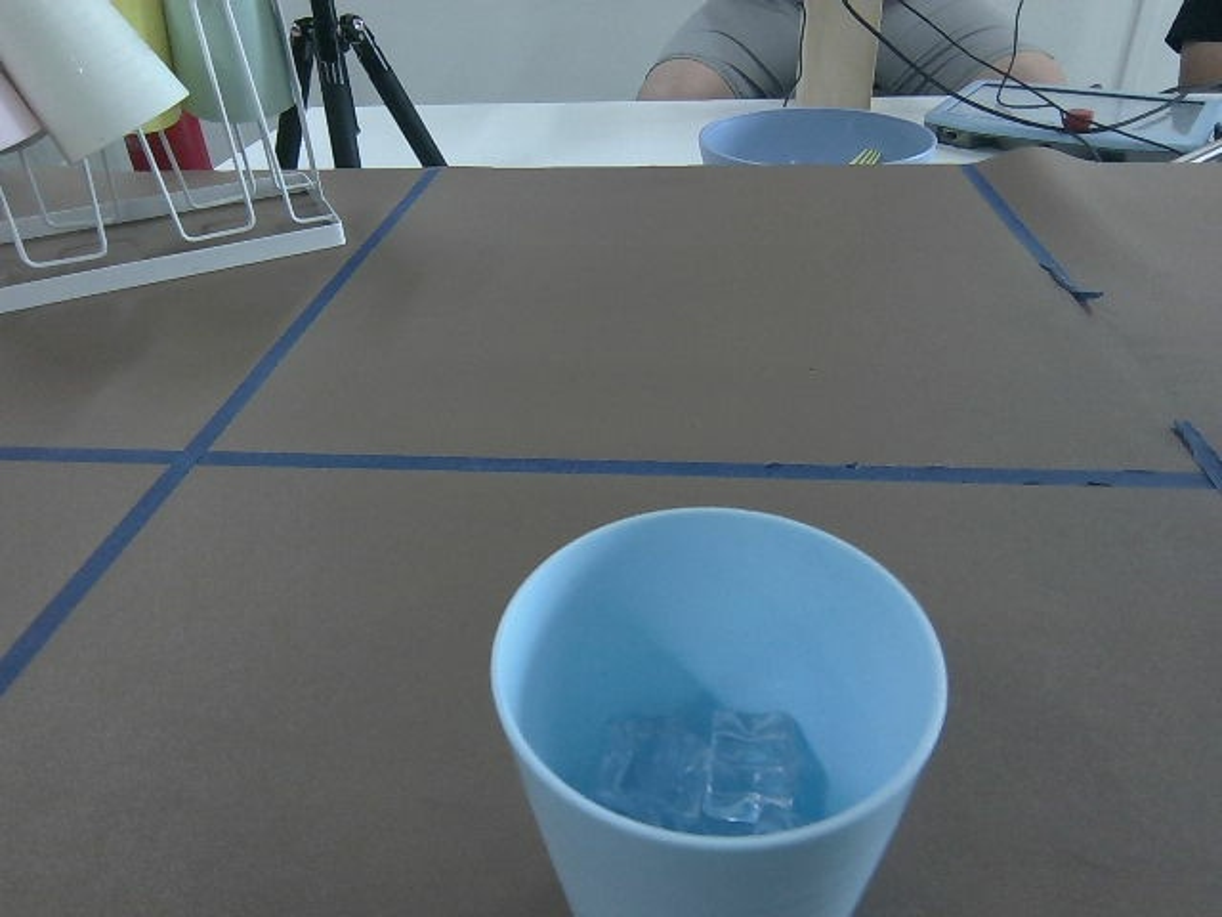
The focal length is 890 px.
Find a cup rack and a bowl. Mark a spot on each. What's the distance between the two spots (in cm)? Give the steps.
Cup rack: at (90, 228), depth ≈ 56.8 cm
Bowl: at (778, 134), depth ≈ 82.3 cm
Offset in the image plane ≈ 51.2 cm
Depth offset = 82.3 - 56.8 = 25.5 cm
Straight-line distance = √(offset in the image plane² + depth offset²) = √(51.2² + 25.5²) = 57.2 cm
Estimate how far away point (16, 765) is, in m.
0.242
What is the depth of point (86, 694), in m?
0.262
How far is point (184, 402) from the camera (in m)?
0.404
